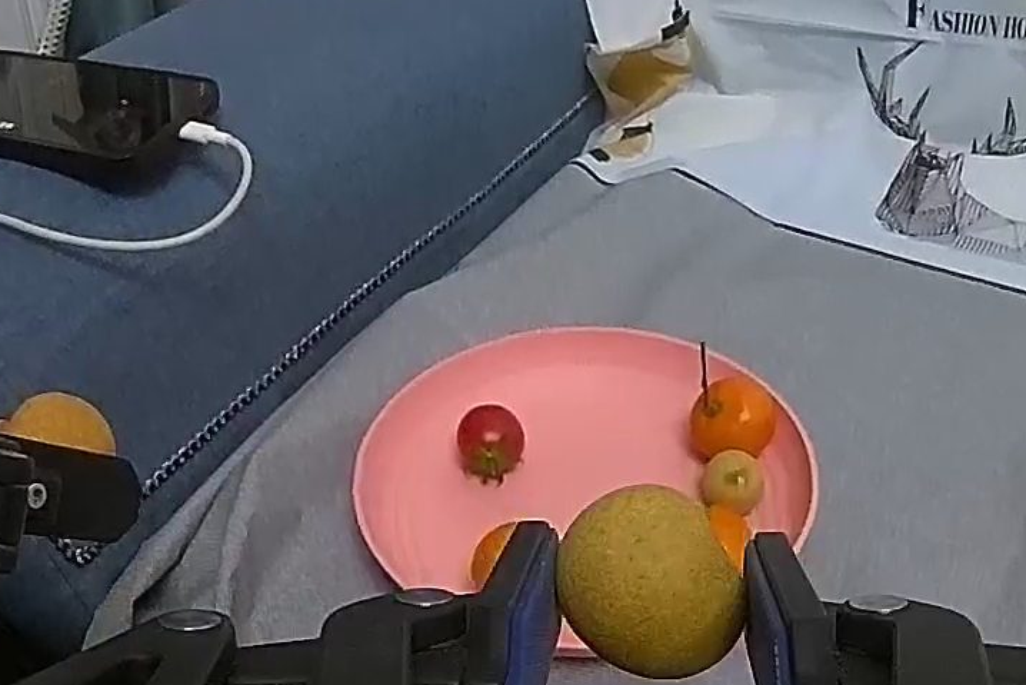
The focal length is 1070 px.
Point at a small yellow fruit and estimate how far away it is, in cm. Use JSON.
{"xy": [645, 581], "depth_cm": 13.1}
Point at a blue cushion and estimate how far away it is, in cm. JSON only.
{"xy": [397, 77], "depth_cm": 56.8}
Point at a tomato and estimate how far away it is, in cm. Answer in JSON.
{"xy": [486, 432], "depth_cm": 47.1}
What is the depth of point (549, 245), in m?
0.621
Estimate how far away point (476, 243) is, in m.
0.655
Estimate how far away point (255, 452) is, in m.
0.440
